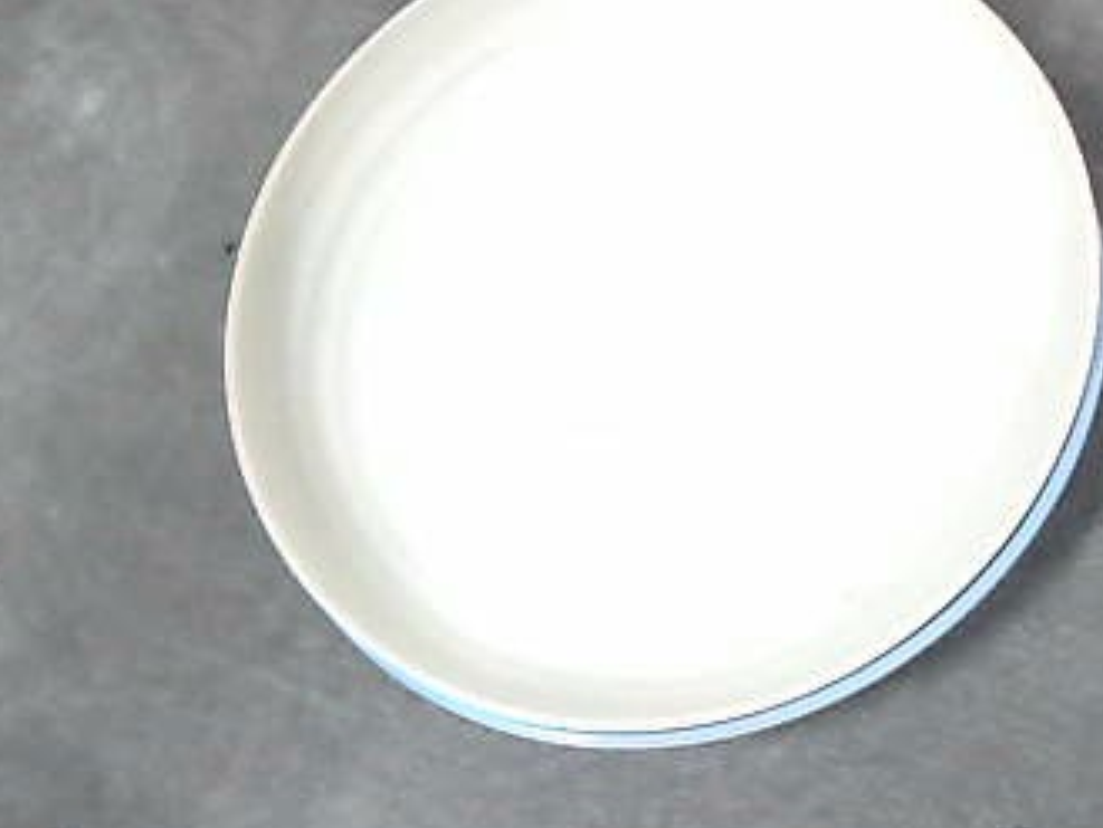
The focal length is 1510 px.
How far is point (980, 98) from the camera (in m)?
0.350
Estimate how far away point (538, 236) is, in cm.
39.0
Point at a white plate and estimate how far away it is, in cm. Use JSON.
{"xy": [672, 303], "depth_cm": 37.5}
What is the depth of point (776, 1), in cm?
38.1
